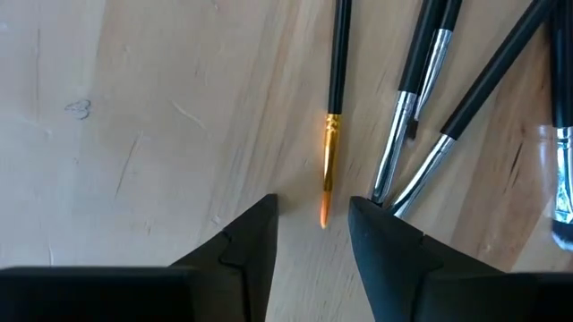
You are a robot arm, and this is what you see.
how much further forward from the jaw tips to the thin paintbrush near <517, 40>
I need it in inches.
Approximately 0.3 inches.
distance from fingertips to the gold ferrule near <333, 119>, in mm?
Approximately 36 millimeters.
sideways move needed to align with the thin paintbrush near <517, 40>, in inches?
Right 2.6 inches.
